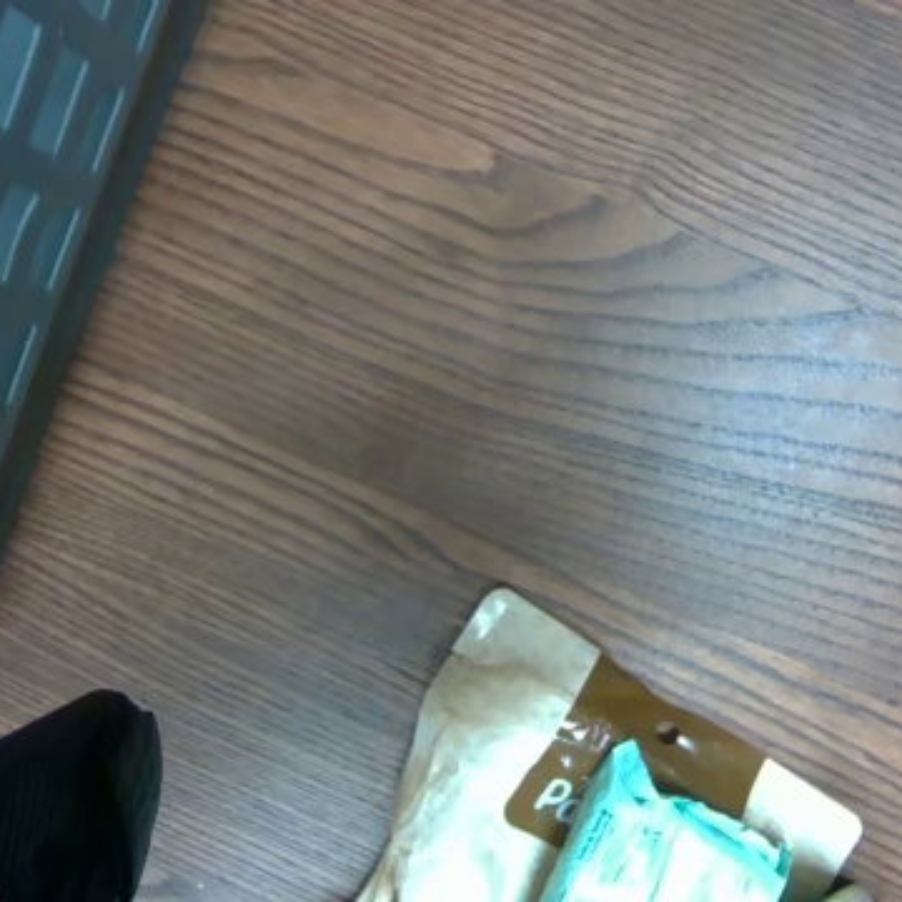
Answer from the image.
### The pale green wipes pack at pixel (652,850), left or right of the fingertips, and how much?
right by 3.6cm

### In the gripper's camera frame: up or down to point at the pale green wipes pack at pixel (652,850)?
down

